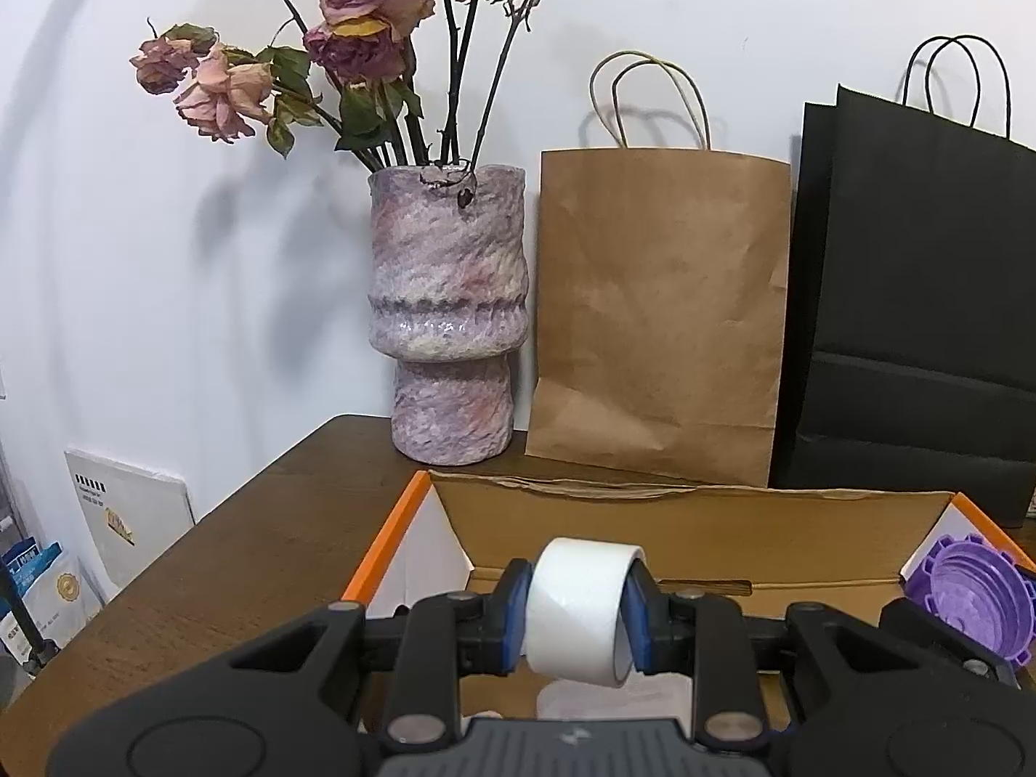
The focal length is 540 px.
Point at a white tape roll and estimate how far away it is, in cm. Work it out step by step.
Position in the image: (575, 632)
Edges: (527, 606), (619, 616)
Size in pixels = sqrt((619 - 527)^2 + (616 - 606)^2) = 93 px
Real size: about 2.1 cm
Depth = focal length * real size / size in pixels = 540 * 2.1 / 93 = 12.2 cm
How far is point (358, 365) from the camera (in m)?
0.55
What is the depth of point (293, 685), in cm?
6.3
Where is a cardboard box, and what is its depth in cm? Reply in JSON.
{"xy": [769, 550], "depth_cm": 30.5}
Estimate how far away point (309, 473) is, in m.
0.42
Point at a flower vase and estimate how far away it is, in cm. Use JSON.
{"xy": [450, 279], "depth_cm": 37.2}
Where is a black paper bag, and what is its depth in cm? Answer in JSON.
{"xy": [934, 285], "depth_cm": 33.0}
